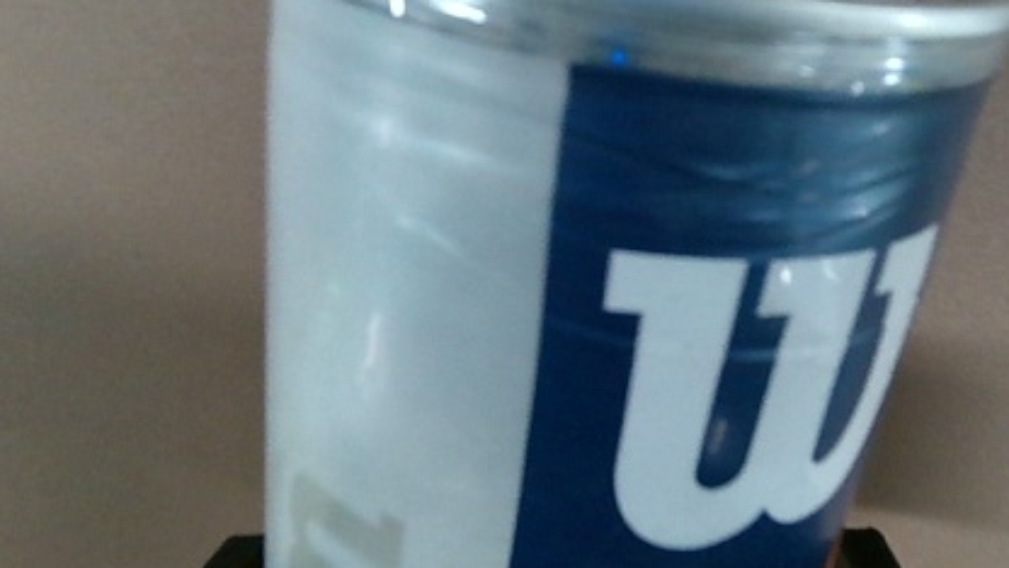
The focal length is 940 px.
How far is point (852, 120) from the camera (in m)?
0.10
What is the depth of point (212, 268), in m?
0.16
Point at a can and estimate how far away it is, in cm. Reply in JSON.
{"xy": [622, 134], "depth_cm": 9.5}
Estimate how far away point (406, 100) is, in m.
0.10
